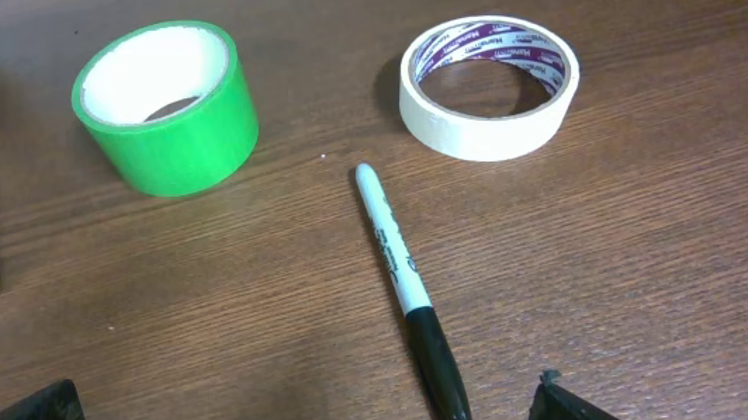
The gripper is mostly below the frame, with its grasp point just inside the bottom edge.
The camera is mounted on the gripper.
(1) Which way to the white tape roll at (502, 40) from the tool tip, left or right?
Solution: right
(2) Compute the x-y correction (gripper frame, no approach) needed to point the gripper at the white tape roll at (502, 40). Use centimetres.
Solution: 11.3 to the right and 6.6 up
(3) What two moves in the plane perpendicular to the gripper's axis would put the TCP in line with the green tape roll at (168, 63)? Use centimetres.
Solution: 8.5 to the left and 5.3 up
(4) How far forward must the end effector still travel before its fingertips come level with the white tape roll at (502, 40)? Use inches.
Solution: 8.6
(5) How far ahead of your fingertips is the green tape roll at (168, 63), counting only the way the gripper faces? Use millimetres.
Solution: 219
